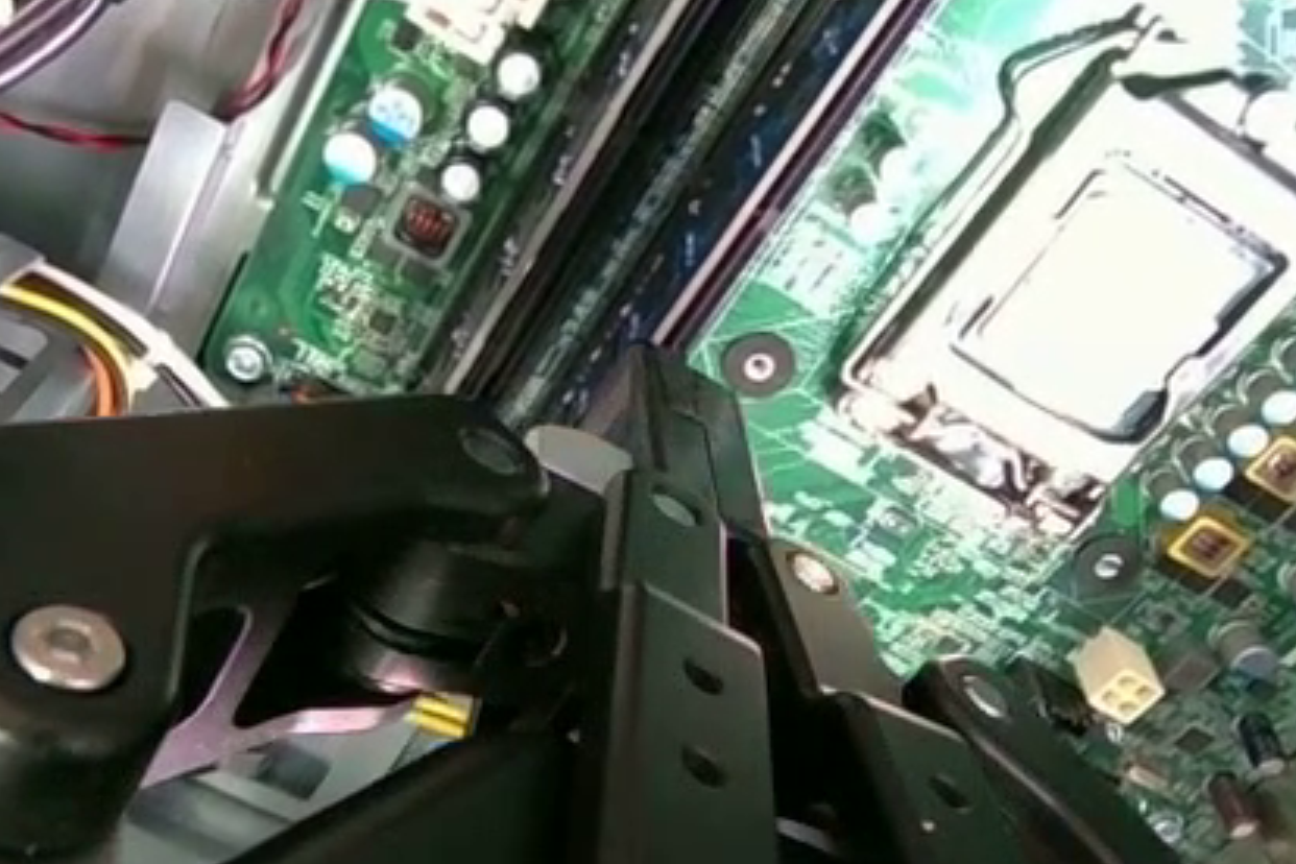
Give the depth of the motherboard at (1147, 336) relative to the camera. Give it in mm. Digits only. 191
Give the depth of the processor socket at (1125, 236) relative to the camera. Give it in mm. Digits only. 183
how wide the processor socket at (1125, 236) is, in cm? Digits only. 5.2
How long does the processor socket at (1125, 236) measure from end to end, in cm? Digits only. 7.3
